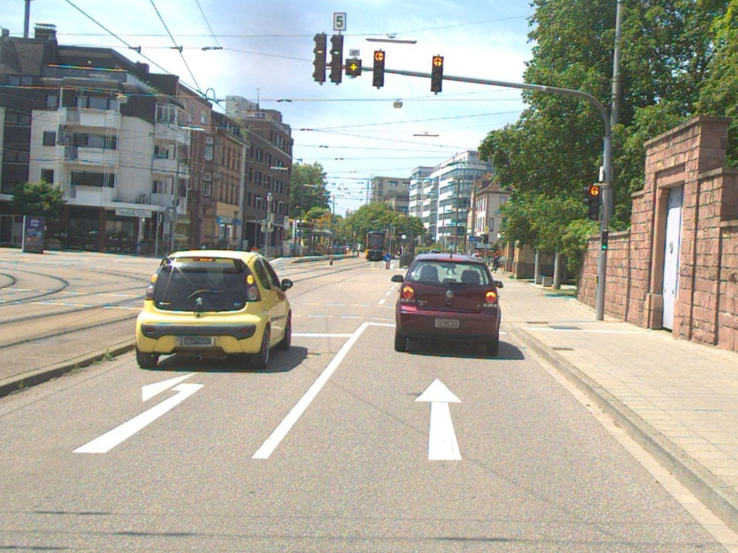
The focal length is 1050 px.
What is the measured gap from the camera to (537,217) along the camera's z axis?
5118 cm

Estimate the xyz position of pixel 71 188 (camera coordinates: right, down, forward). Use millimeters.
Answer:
(-22270, -6322, 80968)

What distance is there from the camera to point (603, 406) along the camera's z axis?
1058cm

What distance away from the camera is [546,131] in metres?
34.0

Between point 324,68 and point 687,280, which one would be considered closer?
point 687,280

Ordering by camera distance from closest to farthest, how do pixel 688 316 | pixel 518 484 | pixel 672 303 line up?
1. pixel 518 484
2. pixel 688 316
3. pixel 672 303

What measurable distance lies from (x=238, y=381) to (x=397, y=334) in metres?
6.95

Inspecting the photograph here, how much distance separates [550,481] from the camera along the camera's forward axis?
706cm

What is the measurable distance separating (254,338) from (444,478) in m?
6.36

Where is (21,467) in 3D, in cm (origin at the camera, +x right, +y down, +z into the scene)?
(-241, 127, 758)

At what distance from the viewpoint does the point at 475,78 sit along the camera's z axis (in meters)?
24.9

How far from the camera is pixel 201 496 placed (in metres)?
6.72

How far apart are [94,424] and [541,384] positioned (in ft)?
17.7

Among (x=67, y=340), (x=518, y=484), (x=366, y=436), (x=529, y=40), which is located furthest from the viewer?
(x=529, y=40)

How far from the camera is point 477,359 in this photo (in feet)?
50.0

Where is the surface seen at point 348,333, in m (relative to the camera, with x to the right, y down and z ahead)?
(-0.35, 0.95, 18.36)

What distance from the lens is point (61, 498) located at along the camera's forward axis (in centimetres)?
671

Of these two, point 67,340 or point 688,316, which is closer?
point 67,340

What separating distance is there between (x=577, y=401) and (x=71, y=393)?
5274 mm

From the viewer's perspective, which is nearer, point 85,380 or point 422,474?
point 422,474

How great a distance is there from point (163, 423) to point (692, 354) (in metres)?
8.58

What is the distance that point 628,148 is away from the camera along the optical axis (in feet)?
103

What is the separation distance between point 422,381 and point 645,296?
11.5 metres
